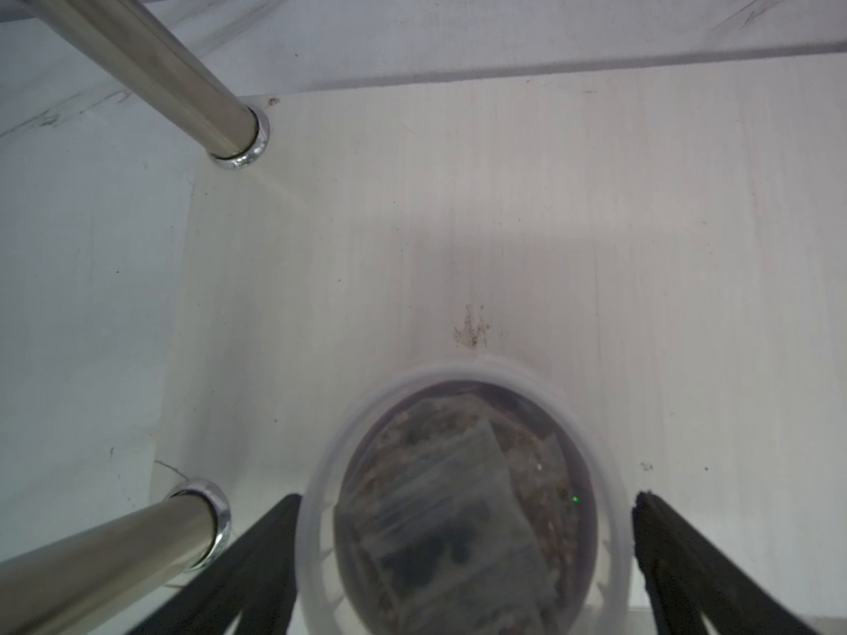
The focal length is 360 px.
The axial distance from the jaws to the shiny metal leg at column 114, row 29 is 7.2 centimeters.
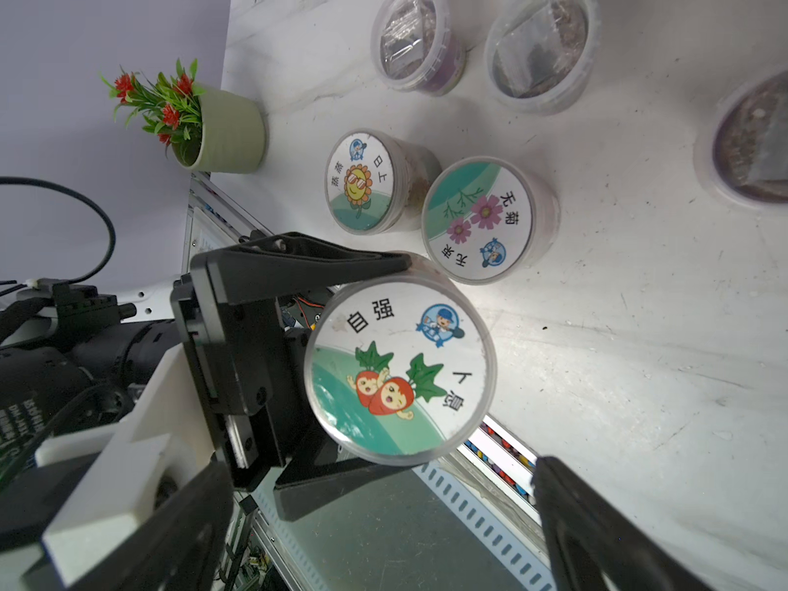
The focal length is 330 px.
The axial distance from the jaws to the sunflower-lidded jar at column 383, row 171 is 21.9 centimeters.
